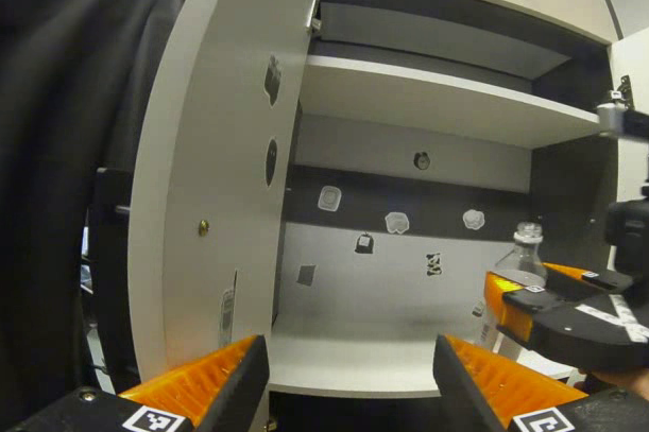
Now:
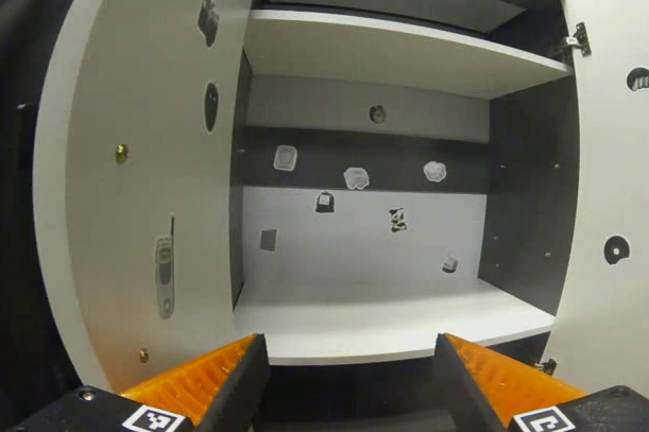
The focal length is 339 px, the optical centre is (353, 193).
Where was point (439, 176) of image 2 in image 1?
[477, 224]
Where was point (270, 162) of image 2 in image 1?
[314, 202]
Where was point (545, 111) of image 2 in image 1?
[587, 162]
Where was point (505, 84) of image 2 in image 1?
[548, 135]
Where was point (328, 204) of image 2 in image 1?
[367, 245]
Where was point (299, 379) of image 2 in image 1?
[317, 408]
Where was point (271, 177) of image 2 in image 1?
[314, 216]
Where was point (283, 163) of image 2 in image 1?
[326, 204]
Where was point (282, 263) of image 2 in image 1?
[317, 298]
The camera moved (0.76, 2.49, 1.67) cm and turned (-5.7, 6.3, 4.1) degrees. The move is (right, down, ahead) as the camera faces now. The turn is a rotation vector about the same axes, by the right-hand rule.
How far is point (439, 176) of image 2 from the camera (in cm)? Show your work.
Same point in image 1: (477, 224)
Lens distortion: small
Corrected for the turn = (477, 224) rotated by (5.7, -6.3, -4.1) degrees = (437, 182)
Shift in y = 182 - 176 = 6 px, too small to triangulate
Depth ≈ 67.4 cm
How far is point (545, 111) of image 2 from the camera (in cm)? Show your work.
Same point in image 1: (587, 162)
Lens distortion: too large to triangulate
Depth ≈ 49.7 cm
